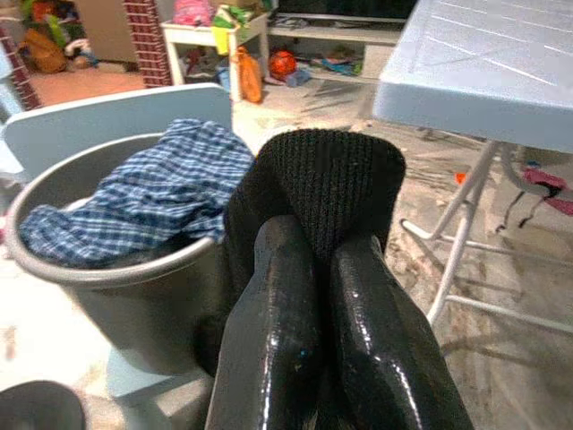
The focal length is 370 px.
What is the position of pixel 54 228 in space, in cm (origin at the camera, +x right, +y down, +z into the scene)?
(-25.9, 1.6, 40.4)

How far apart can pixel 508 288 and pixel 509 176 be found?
0.432 m

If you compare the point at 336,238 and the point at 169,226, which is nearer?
the point at 336,238

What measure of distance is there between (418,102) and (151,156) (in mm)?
342

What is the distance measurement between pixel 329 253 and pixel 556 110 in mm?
326

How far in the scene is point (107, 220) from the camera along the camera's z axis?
1.343 feet

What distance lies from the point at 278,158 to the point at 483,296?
45.31 inches

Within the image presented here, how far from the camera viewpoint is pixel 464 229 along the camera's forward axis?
0.860 m

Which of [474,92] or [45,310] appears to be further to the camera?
[45,310]

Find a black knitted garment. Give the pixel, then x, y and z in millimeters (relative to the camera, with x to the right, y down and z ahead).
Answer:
(327, 183), at (9, -7, 81)

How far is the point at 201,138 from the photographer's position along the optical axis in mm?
524

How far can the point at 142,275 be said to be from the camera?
356 mm

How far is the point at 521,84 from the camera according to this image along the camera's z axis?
32.6cm

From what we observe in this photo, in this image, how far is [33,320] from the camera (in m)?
0.994

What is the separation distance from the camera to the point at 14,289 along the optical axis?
1072mm

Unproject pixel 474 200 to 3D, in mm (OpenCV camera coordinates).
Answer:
(445, -33, 858)

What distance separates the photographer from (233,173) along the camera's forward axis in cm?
46.9
